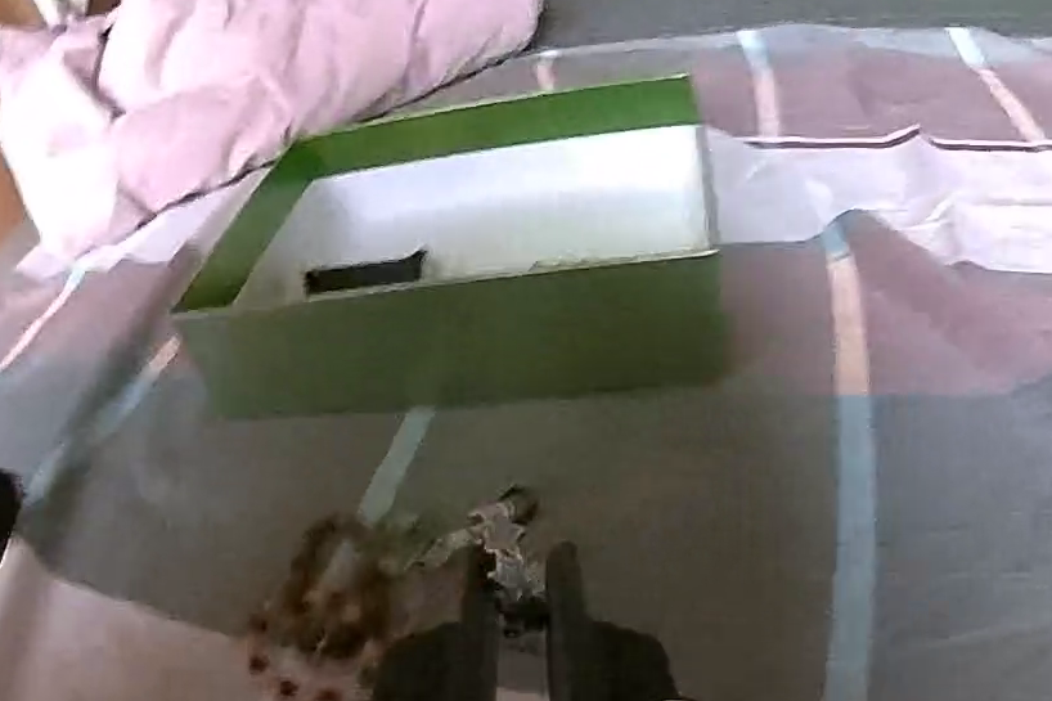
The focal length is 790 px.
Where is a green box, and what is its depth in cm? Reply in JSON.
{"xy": [570, 212], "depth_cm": 49.5}
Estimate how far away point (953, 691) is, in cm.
22.5
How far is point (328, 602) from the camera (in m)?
0.313
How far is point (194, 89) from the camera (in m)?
0.643
